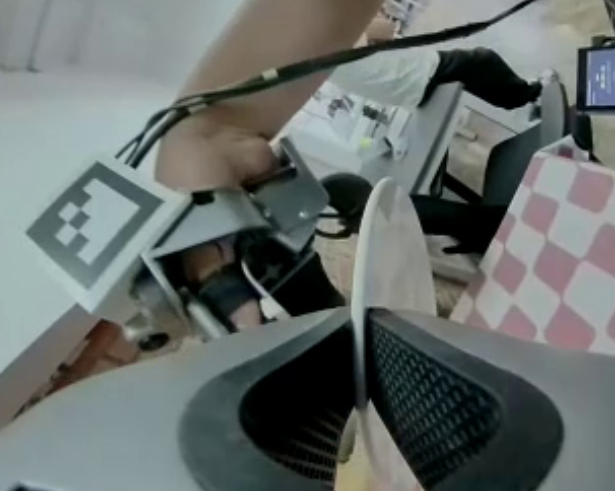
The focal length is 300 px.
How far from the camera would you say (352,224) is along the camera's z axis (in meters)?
0.74

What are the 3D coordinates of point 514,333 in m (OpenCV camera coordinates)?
(0.343, 0.171, 0.471)

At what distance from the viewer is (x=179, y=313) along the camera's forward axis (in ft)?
0.48

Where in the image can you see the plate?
[386,246]

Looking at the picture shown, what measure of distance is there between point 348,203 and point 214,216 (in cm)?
58.7

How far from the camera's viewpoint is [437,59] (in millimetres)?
1115

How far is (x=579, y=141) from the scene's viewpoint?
622 mm

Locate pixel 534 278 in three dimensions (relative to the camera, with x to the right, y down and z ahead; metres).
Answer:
(0.377, 0.078, 0.451)

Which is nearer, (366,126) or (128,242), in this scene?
(128,242)

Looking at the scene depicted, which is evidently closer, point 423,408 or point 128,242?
point 423,408

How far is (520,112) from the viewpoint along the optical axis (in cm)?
129.4

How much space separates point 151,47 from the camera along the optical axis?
2560 millimetres

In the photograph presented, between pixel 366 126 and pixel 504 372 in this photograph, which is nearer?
pixel 504 372

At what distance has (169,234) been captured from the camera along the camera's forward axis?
129 millimetres

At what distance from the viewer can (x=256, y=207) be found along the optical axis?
16.4cm

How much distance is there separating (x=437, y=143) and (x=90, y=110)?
57.35 inches

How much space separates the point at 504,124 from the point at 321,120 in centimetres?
215.9

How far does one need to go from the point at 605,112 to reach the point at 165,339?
1.732 feet
